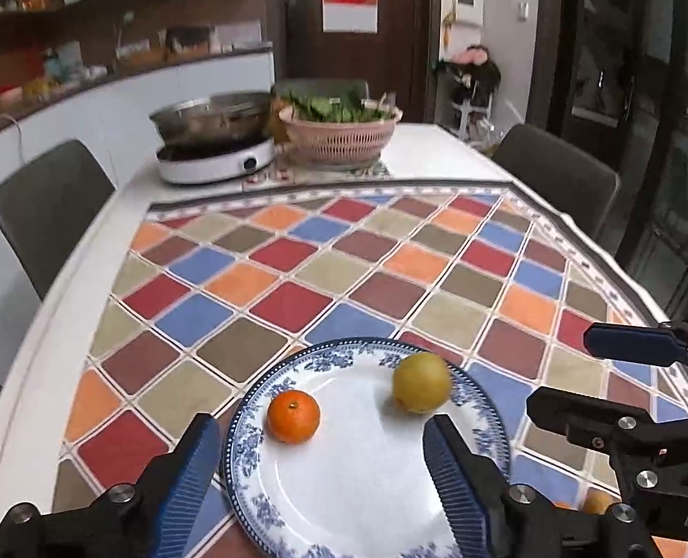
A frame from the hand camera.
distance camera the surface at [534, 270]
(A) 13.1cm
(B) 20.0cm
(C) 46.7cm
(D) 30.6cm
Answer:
C
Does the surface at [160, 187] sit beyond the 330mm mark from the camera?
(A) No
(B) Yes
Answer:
B
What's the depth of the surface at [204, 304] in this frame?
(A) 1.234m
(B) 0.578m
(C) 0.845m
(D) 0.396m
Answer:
D
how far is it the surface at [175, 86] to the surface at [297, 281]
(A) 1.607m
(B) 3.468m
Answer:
A
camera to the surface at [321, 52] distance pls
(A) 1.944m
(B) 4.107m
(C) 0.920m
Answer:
A
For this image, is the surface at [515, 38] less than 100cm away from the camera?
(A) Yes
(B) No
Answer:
B
